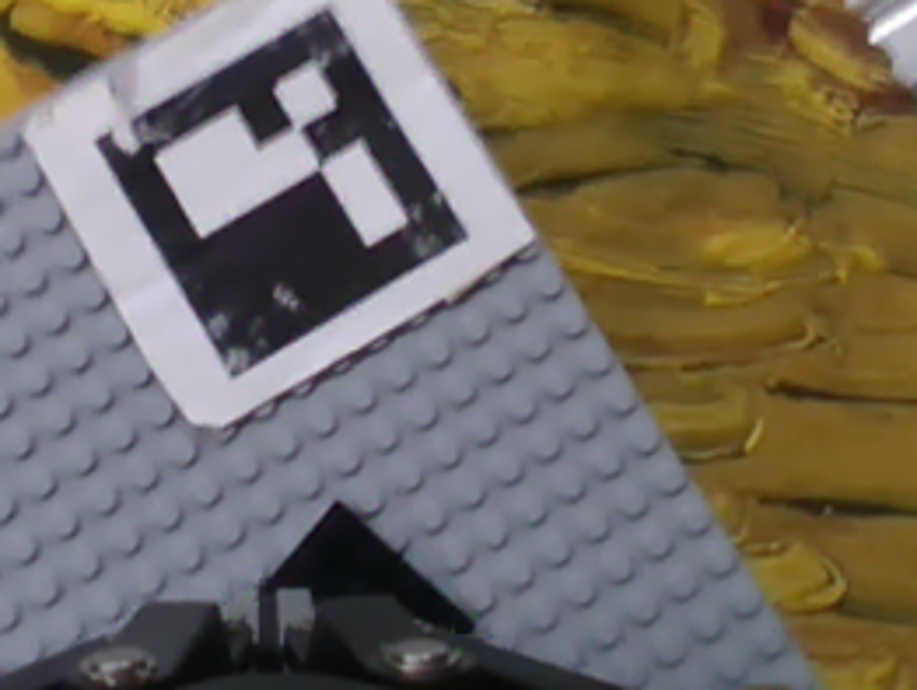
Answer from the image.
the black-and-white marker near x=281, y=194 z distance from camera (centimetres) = 28.4
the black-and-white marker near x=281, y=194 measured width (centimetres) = 7.1
